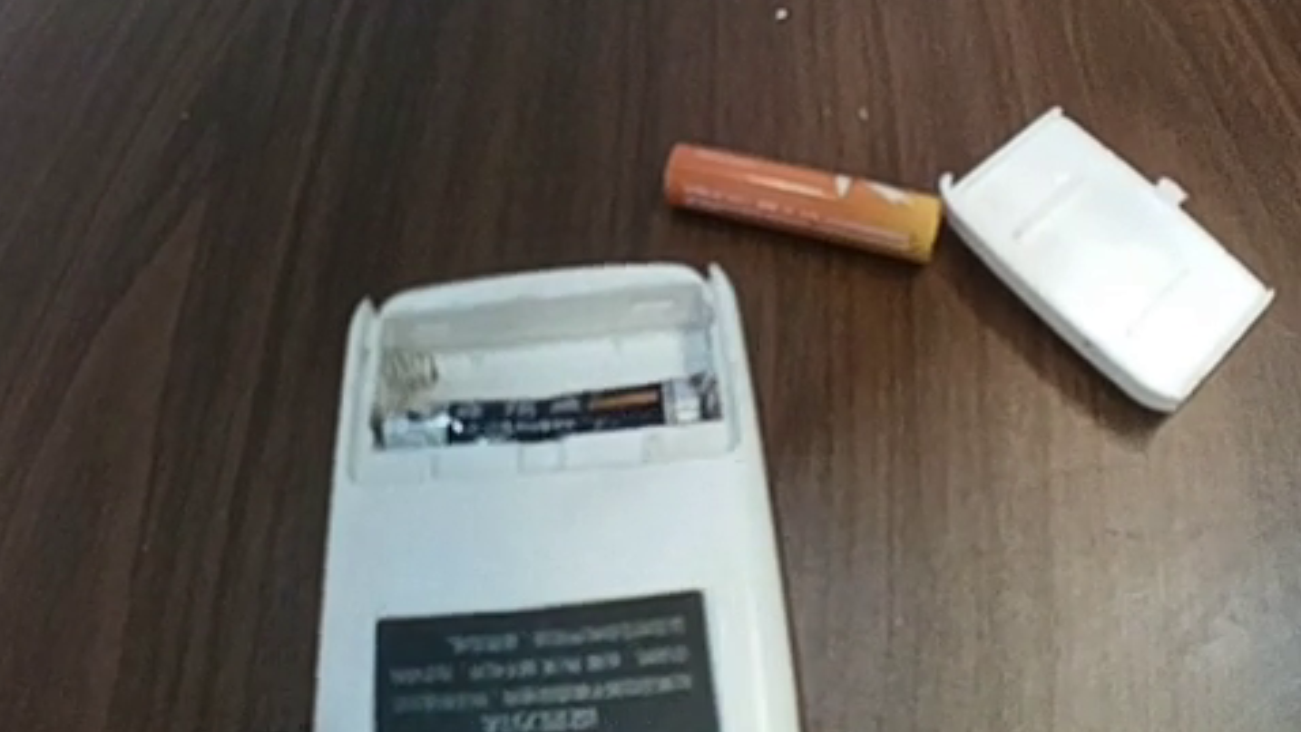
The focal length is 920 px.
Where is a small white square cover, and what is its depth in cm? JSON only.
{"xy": [1109, 289], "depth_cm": 11.8}
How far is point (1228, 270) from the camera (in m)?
0.115
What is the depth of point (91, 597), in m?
0.135
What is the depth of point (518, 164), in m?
0.161
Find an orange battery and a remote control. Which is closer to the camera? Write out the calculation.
Orange battery: pixel (804, 202), depth ≈ 13.3 cm
Remote control: pixel (559, 561), depth ≈ 9.0 cm
Depths: 9.0 < 13.3
Closer: remote control
